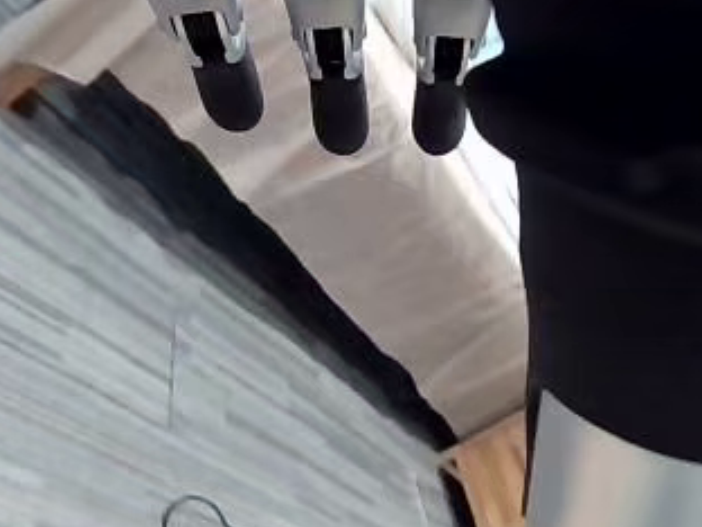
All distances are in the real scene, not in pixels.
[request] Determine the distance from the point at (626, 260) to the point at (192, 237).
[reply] I get 179.3 centimeters.
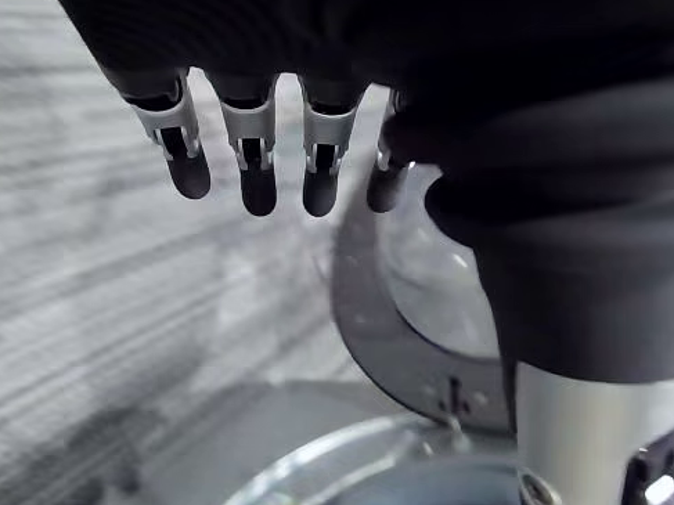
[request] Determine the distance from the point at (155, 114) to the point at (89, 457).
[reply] I get 52.1 centimeters.
